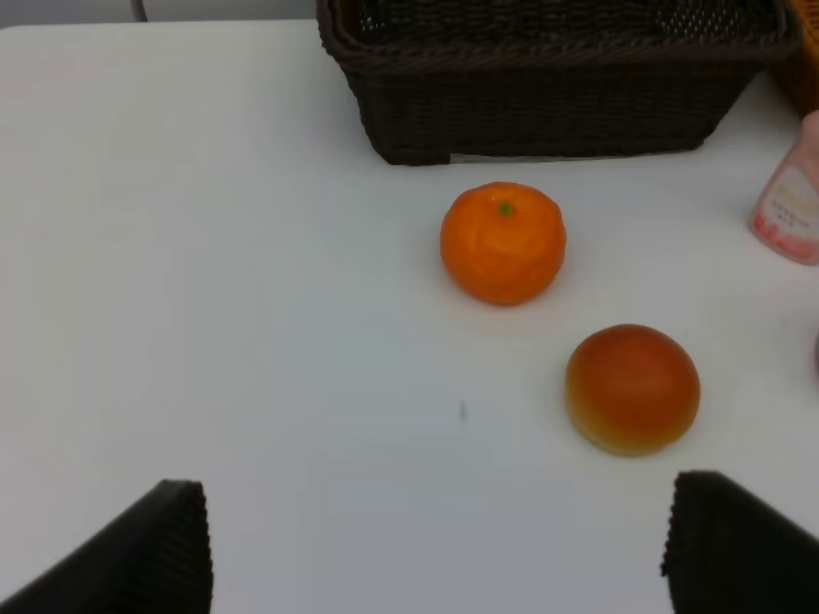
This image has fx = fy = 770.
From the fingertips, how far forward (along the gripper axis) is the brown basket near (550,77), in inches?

The gripper's remaining advance to be level with the brown basket near (550,77) is 14.1 inches.

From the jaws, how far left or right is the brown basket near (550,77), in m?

The side offset from the fingertips to the brown basket near (550,77) works out to 0.075 metres right.

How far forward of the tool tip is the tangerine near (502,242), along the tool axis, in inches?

The approach depth from the fingertips to the tangerine near (502,242) is about 11.5 inches.

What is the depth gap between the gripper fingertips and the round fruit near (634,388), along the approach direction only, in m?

For the fingertips to be even with the round fruit near (634,388), the arm must advance 0.211 metres.

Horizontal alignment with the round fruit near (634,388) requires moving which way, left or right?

Measured against the claw, the round fruit near (634,388) lies right.

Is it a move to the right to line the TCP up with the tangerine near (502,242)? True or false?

True

